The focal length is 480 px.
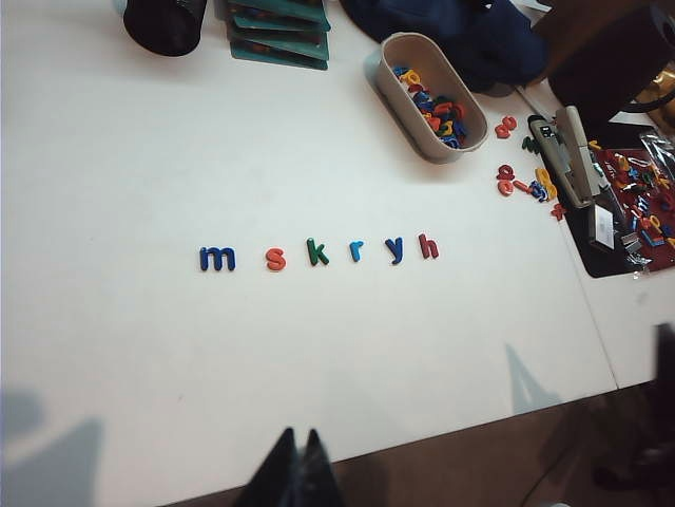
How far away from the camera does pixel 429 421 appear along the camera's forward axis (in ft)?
1.706

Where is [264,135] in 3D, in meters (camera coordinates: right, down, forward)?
(-0.098, -0.141, 0.569)

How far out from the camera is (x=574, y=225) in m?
0.746

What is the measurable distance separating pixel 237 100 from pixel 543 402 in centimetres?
52.3

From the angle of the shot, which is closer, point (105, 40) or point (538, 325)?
point (105, 40)

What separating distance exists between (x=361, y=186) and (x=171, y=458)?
1.193 feet

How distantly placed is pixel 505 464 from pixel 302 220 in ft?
3.990

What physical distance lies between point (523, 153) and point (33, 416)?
0.714m

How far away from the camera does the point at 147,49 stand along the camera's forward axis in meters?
0.545

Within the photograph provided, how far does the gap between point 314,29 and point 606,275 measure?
55.7 centimetres

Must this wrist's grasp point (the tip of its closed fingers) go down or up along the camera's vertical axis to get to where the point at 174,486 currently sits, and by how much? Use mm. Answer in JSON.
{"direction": "down", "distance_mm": 155}

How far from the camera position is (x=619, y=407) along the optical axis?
1699 millimetres

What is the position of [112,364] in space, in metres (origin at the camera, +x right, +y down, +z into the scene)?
(-0.202, 0.095, 0.416)

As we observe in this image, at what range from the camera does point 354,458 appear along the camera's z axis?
479 mm

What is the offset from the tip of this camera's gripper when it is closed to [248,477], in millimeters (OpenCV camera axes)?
(-78, 160, 331)

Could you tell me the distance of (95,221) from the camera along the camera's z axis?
454mm

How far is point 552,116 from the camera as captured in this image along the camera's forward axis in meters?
0.832

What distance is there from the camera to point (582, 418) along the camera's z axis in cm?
161.1

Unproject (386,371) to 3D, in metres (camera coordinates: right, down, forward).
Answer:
(0.043, 0.127, 0.521)

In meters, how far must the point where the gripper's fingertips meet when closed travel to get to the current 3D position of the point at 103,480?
0.371

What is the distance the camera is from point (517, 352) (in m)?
0.608

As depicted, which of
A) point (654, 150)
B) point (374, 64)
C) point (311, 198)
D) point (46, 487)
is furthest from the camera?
point (654, 150)

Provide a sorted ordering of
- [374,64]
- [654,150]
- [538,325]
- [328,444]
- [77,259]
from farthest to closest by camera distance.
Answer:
[654,150] > [374,64] > [538,325] > [328,444] > [77,259]

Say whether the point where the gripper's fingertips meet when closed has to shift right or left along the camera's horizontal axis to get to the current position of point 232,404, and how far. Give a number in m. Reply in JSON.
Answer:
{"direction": "left", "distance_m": 0.096}

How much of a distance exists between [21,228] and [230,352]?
0.702ft

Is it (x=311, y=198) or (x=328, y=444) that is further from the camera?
(x=311, y=198)

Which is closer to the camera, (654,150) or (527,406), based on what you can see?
(527,406)
